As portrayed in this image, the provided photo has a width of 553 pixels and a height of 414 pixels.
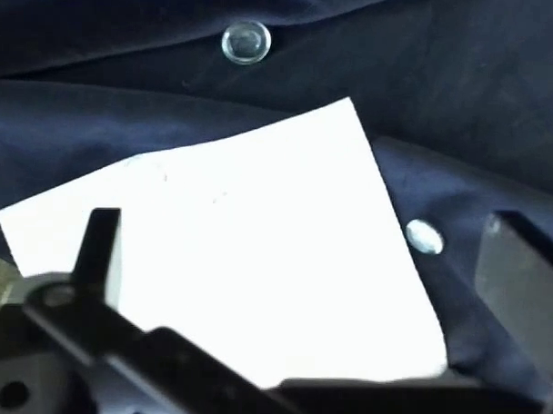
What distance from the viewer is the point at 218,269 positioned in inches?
12.55

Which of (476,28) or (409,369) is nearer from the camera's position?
(476,28)

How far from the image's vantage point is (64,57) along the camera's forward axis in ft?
0.96

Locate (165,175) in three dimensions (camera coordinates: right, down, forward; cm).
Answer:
(-5.1, -1.4, 30.2)

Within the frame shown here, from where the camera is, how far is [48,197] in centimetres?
30.4

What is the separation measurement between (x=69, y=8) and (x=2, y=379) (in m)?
0.23

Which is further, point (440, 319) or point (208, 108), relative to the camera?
point (440, 319)

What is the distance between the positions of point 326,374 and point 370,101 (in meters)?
0.14

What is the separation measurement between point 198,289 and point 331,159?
0.291ft

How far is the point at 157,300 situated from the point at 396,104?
144 mm

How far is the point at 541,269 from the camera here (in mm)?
145

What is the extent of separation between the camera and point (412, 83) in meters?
0.31

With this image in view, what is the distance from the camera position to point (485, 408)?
0.10 meters

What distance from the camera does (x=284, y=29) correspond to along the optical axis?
30.1cm

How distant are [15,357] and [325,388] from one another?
5.0 centimetres

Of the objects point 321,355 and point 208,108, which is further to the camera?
point 321,355

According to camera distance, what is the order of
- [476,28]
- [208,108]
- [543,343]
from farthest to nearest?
[476,28]
[208,108]
[543,343]

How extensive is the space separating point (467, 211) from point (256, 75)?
11.2cm

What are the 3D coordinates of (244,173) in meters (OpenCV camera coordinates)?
(-0.015, -0.015, 0.300)

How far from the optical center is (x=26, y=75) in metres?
0.29

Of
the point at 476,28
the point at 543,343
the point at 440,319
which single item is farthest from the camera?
the point at 440,319

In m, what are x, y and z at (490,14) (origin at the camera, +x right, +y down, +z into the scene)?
(0.094, -0.087, 0.313)

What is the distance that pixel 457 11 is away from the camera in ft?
1.02
